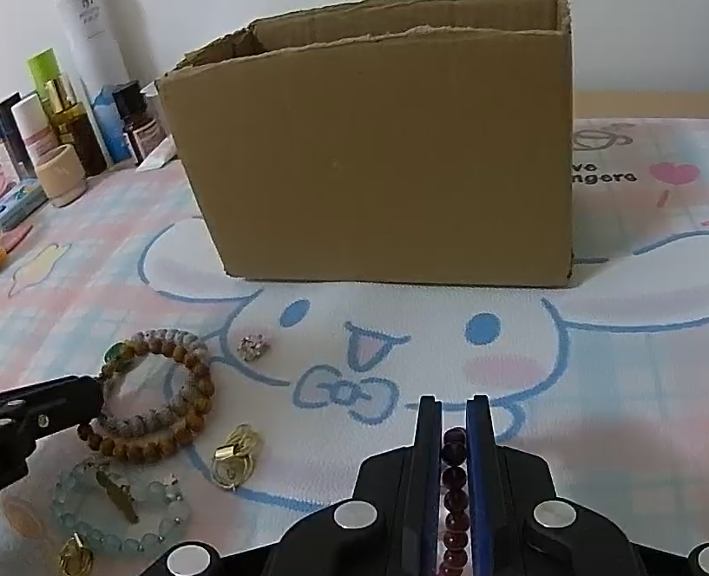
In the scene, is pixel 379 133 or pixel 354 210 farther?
pixel 354 210

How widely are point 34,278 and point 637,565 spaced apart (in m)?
0.426

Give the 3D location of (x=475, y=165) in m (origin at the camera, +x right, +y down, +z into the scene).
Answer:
(0.045, -0.047, 0.196)

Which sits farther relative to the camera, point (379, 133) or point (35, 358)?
point (35, 358)

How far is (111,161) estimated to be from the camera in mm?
545

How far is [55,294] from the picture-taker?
0.335 metres

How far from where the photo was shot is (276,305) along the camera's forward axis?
263 millimetres

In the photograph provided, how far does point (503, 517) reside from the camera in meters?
0.078

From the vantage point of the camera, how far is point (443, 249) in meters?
0.227

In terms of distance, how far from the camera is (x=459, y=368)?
205mm

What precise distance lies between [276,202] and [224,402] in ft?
0.296

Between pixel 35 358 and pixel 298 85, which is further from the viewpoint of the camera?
pixel 35 358

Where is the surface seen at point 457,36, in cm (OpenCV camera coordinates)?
(3.3, -8.6, 16.6)

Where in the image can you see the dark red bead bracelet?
(455,503)

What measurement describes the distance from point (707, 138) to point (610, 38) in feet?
0.472

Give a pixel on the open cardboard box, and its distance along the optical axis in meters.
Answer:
(384, 169), 0.210 meters

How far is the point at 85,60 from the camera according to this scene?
1.549 ft

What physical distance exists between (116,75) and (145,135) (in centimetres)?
9.0

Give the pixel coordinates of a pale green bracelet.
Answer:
(119,503)

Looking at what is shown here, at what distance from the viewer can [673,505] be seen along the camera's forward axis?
13.4 centimetres
